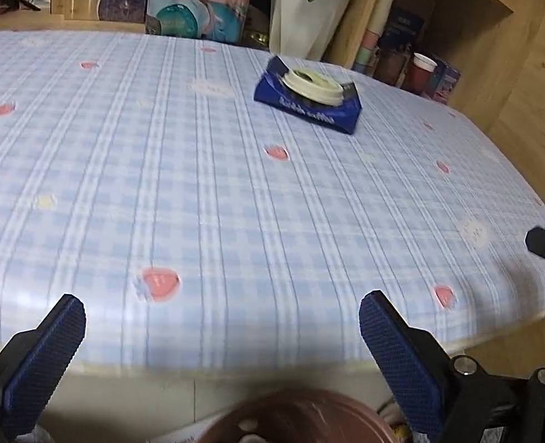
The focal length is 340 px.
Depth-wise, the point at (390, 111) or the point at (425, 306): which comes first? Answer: point at (425, 306)
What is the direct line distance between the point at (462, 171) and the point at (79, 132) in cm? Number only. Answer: 57.1
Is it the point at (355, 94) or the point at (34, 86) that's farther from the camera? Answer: point at (355, 94)
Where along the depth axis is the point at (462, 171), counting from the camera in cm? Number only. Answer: 51.8
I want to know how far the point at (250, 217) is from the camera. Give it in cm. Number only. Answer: 29.0
